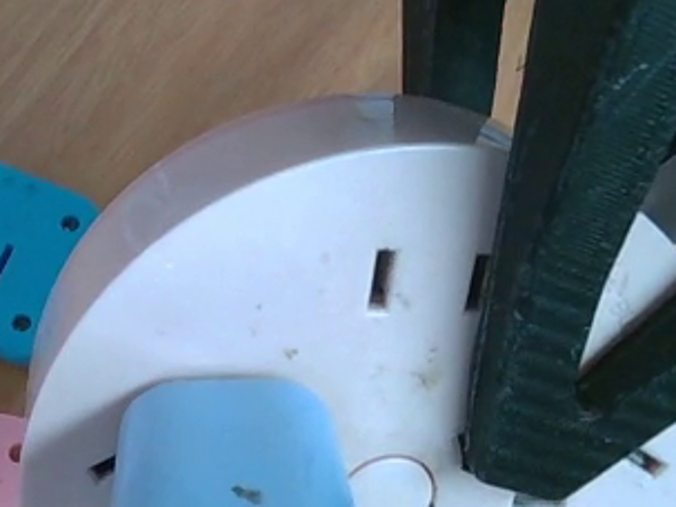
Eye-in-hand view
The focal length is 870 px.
1. camera to the spot at pixel 505,394 distance pls
Use centimeters. Roughly is fine. Leave out the unit.
10
2. What's the camera's distance to the spot at pixel 608,414 in centimeters? Roughly is fine. Leave out the unit.
11
3. What's the distance to the spot at pixel 203,81 from the camera position in centimeters? Roughly is fine. Leave out the unit.
32
4. Tell me how far it is between the spot at pixel 657,221 and the spot at pixel 321,363. Use centimeters. Roughly is fine. Leave out the unit.
6
